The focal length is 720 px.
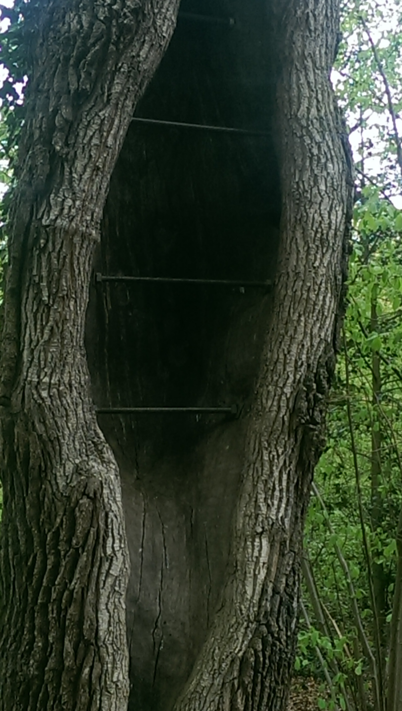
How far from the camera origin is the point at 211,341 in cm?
254

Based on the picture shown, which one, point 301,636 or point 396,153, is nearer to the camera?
point 301,636

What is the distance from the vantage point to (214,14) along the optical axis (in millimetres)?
2564

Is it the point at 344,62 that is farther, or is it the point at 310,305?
the point at 344,62

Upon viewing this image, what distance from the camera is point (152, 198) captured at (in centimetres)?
257

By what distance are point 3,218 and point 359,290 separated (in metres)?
1.75

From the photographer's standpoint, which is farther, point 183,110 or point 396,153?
point 396,153

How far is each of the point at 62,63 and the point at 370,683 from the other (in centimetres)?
461

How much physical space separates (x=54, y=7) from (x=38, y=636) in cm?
169

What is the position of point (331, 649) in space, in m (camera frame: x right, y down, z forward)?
(0.66, 1.48, 3.63)

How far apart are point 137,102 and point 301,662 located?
9.76 feet

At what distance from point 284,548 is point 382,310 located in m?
2.34

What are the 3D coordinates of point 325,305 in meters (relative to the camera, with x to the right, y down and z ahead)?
(0.37, -0.15, 2.16)

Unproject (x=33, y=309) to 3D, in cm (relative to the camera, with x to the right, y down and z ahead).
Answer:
(-43, -12, 187)

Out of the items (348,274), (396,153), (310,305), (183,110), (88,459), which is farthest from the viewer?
(396,153)

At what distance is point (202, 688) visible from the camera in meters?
1.92

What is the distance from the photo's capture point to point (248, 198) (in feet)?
8.19

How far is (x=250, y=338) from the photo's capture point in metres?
2.36

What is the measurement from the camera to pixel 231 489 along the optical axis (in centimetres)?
222

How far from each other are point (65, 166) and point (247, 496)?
1.03m

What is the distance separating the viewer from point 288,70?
2.25m

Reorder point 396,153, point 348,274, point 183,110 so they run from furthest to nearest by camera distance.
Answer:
point 396,153, point 348,274, point 183,110

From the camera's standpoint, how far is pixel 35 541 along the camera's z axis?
6.00 ft
